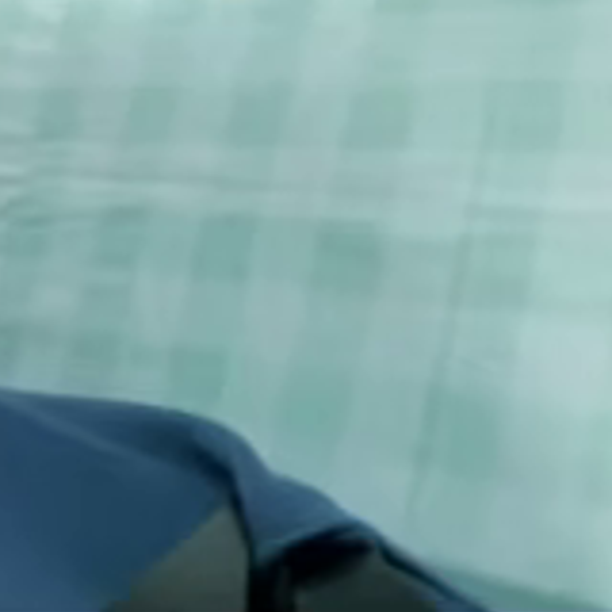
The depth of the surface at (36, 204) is 58.4 centimeters.
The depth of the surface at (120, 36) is 58.3 centimeters.
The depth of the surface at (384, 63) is 49.5 centimeters.
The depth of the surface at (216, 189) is 52.2 centimeters.
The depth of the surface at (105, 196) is 55.8 centimeters.
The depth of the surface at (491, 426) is 42.2 centimeters.
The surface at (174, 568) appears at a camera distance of 14.5 centimeters.
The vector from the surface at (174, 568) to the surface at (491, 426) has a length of 29.8 centimeters.
